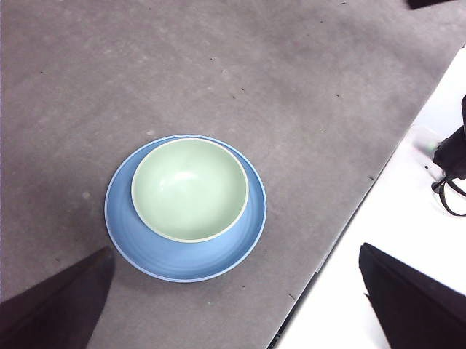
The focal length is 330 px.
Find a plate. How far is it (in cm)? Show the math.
Position in the image: (183, 256)
Edge pixels: (104, 208), (266, 208)
Size in pixels = 266 - 104 = 162 px
Real size: about 20.2 cm
Depth = focal length * real size / size in pixels = 330 * 20.2 / 162 = 41.1 cm
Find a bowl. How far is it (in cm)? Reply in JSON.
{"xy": [190, 189], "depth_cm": 44.5}
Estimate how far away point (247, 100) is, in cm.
53.7
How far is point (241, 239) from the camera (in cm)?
41.5
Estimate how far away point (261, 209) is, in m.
0.433
